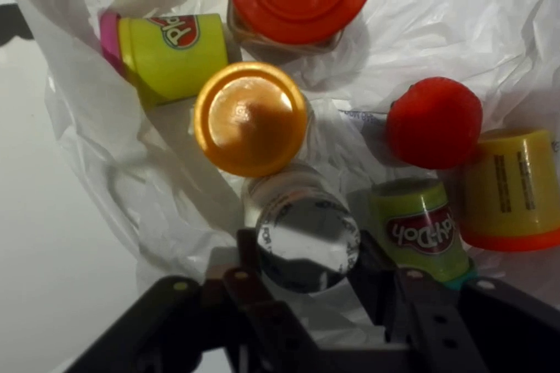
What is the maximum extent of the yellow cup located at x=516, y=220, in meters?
around 0.061 m
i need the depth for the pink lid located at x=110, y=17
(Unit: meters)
around 0.186 m
